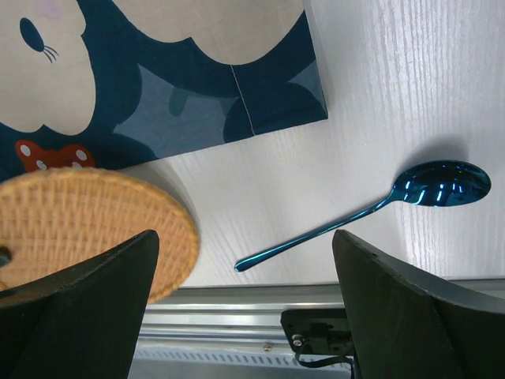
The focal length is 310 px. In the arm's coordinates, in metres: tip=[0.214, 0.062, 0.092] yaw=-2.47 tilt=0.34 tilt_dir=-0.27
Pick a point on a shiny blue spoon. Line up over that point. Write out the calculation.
Shiny blue spoon: pixel (437, 183)
Where the gripper would land: (270, 156)
Offset right in the picture ≈ 0.104 m
Offset up in the picture ≈ 0.003 m
Picture right, in the arm's axes = (cos(yaw), sin(yaw)) = (cos(-2.47), sin(-2.47)) = (-0.783, -0.622)
Picture up, in the arm's axes = (-sin(yaw), cos(yaw)) = (0.622, -0.783)
Move = offset right × picture right + offset up × picture up = 0.104 × (-0.783, -0.622) + 0.003 × (0.622, -0.783) = (-0.080, -0.067) m
Target = tip + move = (0.214, 0.062) + (-0.080, -0.067) = (0.134, -0.005) m
Length of the move = √((-0.080)² + (-0.067)²) = 0.104 m
Lined up before the move (within 0.02 m)? 0.104 ≥ 0.02, so no
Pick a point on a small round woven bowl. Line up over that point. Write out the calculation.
Small round woven bowl: pixel (64, 216)
Where the gripper would land: (270, 156)
Offset right in the picture ≈ -0.158 m
Offset up in the picture ≈ -0.056 m
Picture right, in the arm's axes = (cos(yaw), sin(yaw)) = (cos(-2.47), sin(-2.47)) = (-0.783, -0.622)
Picture up, in the arm's axes = (-sin(yaw), cos(yaw)) = (0.622, -0.783)
Move = offset right × picture right + offset up × picture up = -0.158 × (-0.783, -0.622) + (-0.056) × (0.622, -0.783) = (0.089, 0.142) m
Target = tip + move = (0.214, 0.062) + (0.089, 0.142) = (0.303, 0.204) m
Length of the move = √(0.089² + 0.142²) = 0.168 m
Lined up before the move (within 0.02 m)? 0.168 ≥ 0.02, so no
